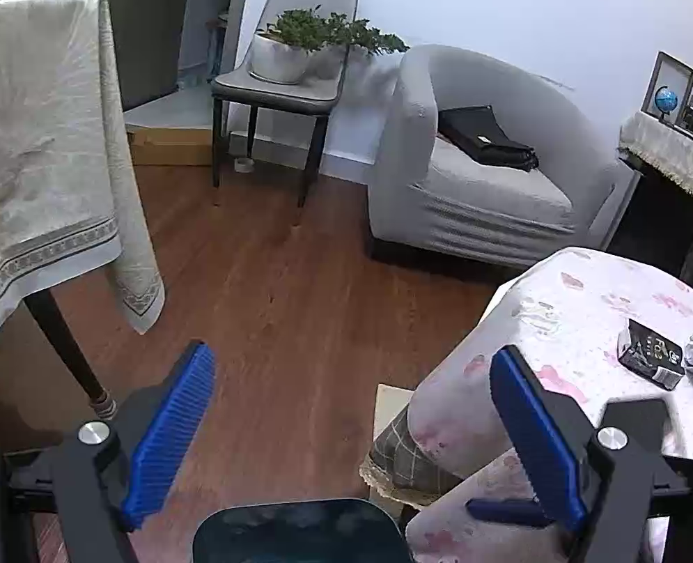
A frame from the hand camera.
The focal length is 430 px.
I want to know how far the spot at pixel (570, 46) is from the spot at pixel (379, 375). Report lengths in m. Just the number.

1.47

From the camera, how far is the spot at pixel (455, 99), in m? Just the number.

1.43

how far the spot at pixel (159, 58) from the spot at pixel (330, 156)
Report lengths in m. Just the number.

1.43

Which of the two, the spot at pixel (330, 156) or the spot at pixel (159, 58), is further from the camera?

spot at pixel (159, 58)

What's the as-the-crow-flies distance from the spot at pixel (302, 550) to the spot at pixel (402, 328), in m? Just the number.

0.68

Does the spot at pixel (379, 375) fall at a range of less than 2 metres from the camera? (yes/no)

Yes.

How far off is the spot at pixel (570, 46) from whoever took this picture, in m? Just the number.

1.37

